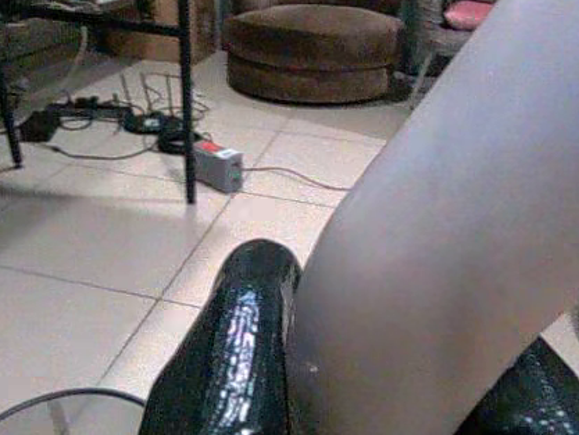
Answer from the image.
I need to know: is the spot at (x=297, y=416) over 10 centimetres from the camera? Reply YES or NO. NO.
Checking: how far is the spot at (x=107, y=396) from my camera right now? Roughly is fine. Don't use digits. Sixty centimetres.
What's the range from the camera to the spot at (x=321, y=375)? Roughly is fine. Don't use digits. Six centimetres.
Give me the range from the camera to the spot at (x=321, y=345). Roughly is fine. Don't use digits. Six centimetres.
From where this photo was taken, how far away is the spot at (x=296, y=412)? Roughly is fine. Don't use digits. Seven centimetres.
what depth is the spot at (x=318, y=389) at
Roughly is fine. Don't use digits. Six centimetres.
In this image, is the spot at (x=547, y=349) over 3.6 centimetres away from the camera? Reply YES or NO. YES.
